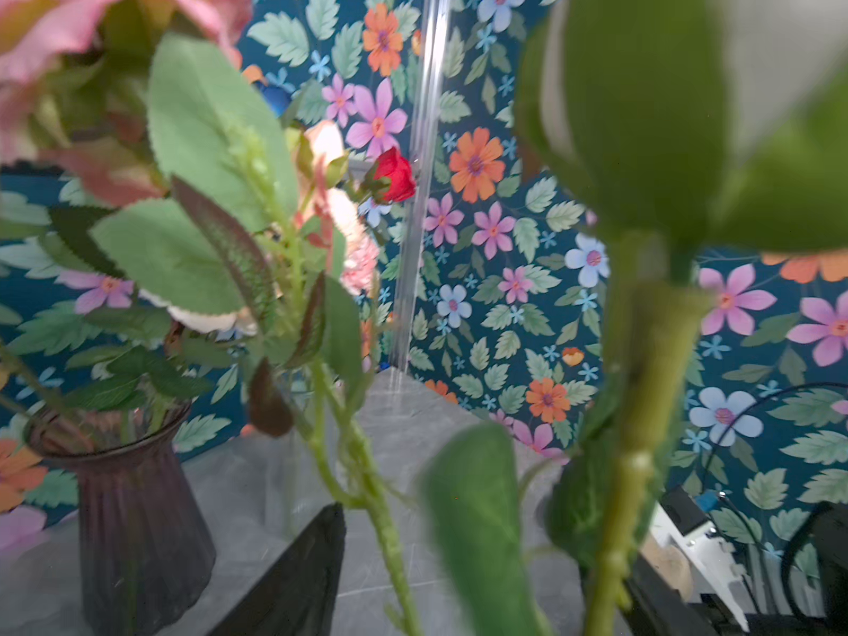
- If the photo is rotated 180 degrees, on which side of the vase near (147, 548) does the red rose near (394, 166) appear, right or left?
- Left.
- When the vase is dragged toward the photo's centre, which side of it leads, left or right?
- Right.
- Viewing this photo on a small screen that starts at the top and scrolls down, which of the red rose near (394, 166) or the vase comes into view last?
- The vase.
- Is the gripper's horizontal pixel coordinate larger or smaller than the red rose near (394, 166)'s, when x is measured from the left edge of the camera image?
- Larger.
